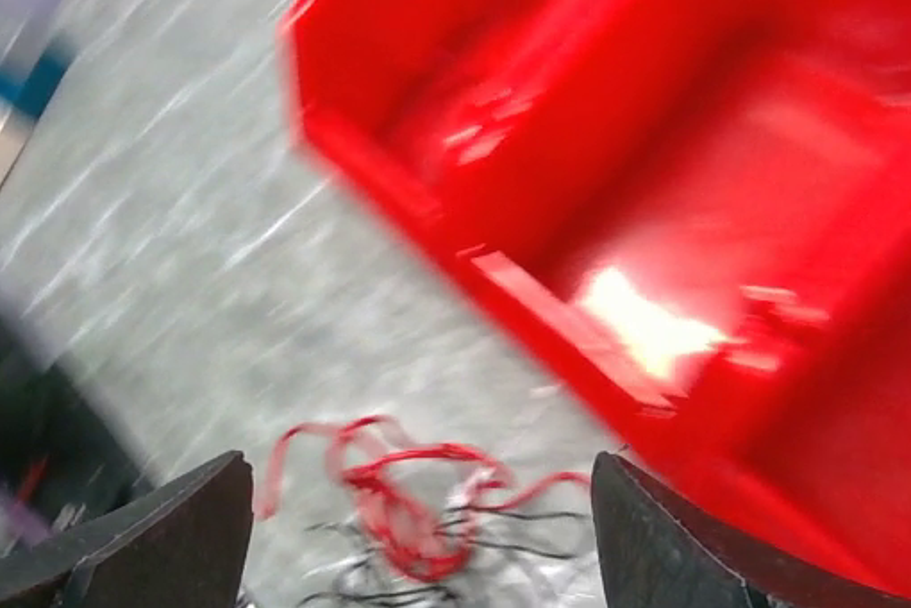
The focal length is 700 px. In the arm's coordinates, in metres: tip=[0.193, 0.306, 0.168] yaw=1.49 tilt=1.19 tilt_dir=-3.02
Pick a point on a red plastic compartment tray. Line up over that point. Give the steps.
Red plastic compartment tray: at (711, 176)
Spot straight below the gripper: (606, 518)
Offset right in the picture ≈ 0.052 m
Offset up in the picture ≈ 0.137 m
Picture right, in the arm's axes = (cos(yaw), sin(yaw)) = (cos(1.49), sin(1.49)) = (0.081, 0.997)
Picture up, in the arm's axes = (-sin(yaw), cos(yaw)) = (-0.997, 0.081)
Move = offset right × picture right + offset up × picture up = 0.052 × (0.081, 0.997) + 0.137 × (-0.997, 0.081) = (-0.132, 0.063) m
Target = tip + move = (0.193, 0.306) + (-0.132, 0.063) = (0.061, 0.369) m
Distance to move = √((-0.132)² + 0.063²) = 0.146 m
Lined up already (within 0.02 m)? 0.146 ≥ 0.02, so no
